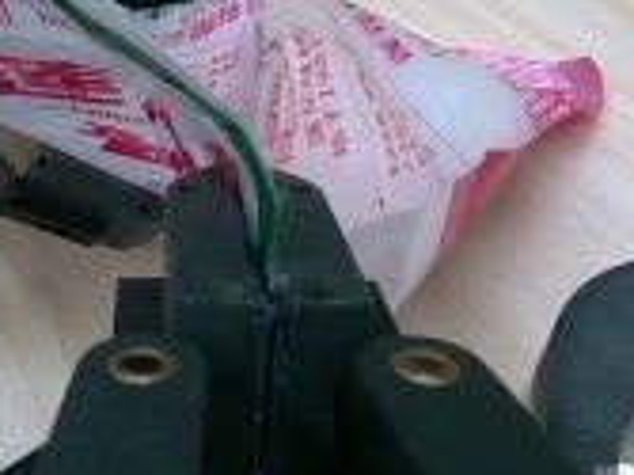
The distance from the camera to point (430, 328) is 8.5 inches.
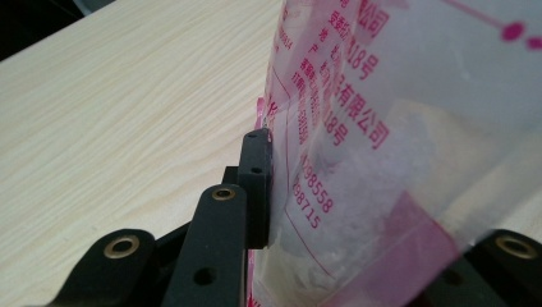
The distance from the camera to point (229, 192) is 3.1 inches.
